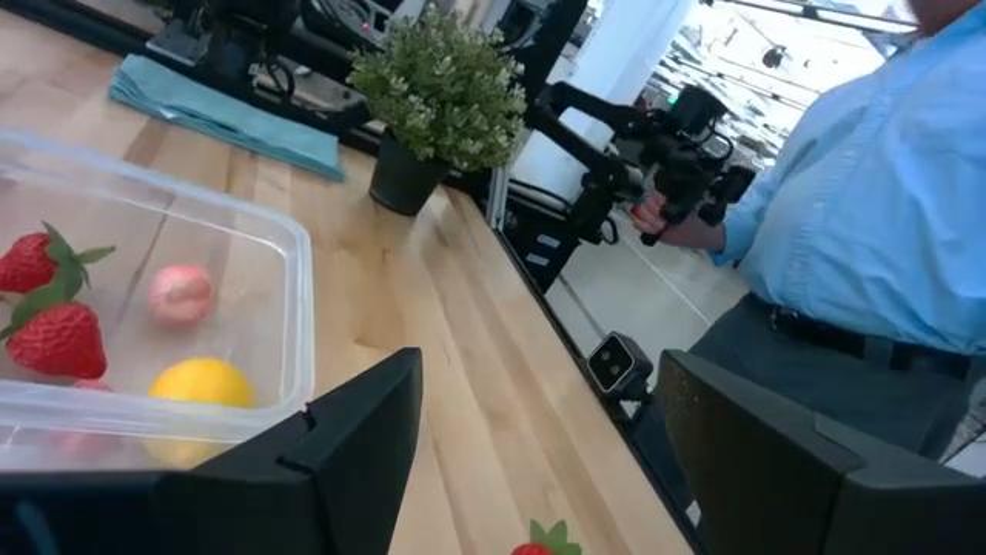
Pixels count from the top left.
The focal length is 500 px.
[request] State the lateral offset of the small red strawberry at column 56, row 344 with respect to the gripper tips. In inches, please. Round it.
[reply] left 8
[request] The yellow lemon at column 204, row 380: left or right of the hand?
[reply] left
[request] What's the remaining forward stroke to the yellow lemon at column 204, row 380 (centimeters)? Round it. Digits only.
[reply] 9
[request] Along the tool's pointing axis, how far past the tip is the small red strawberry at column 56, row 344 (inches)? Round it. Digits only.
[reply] 4
